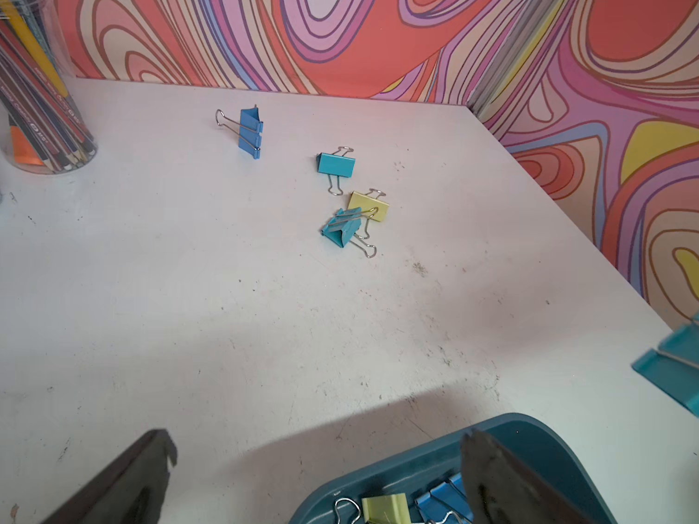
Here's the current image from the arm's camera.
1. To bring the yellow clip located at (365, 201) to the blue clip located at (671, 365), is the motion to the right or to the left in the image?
right
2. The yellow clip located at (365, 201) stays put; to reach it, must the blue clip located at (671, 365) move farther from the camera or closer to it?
farther
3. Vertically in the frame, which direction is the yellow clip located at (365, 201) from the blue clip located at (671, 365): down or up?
up
